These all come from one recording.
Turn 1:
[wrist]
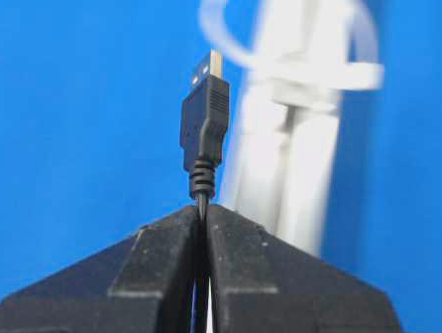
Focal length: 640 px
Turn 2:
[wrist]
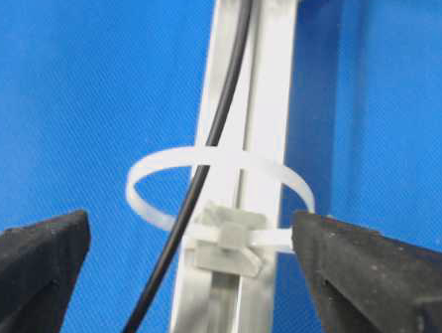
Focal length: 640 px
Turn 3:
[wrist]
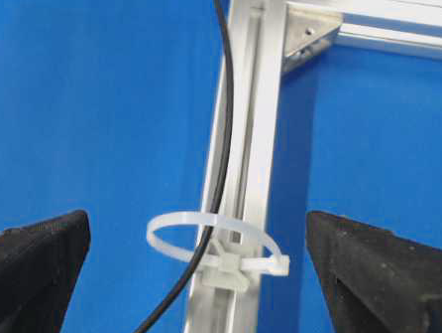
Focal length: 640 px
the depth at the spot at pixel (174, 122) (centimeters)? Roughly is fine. 32 cm.
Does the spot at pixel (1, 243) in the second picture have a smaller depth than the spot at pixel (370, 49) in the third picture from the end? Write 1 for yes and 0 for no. 1
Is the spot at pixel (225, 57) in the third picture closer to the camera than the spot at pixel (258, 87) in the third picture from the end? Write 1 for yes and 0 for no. 0
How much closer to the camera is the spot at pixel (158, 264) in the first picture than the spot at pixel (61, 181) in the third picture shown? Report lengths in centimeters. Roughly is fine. 19 cm.
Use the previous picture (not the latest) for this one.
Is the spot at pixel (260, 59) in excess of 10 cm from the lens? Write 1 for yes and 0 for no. 1
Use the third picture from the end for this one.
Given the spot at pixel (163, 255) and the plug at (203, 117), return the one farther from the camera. The plug at (203, 117).
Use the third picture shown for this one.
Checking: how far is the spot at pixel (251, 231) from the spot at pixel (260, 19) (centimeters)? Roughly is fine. 14 cm.
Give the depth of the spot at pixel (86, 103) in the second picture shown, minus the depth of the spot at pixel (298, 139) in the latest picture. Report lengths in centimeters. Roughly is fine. -9 cm.
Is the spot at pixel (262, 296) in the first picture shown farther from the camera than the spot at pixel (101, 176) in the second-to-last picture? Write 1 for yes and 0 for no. 0
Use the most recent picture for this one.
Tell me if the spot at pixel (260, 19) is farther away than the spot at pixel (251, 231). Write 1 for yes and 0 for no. 1
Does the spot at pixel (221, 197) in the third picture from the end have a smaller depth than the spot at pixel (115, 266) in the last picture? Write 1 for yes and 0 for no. 1
